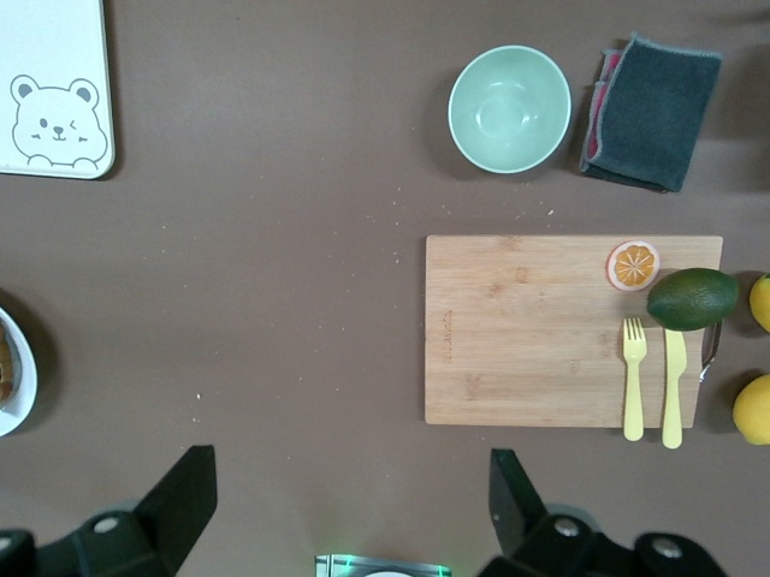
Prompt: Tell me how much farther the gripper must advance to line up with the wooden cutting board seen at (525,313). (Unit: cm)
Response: The wooden cutting board seen at (525,313) is 38.0 centimeters ahead.

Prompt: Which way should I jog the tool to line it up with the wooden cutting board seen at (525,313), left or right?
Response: Right for the wooden cutting board seen at (525,313).

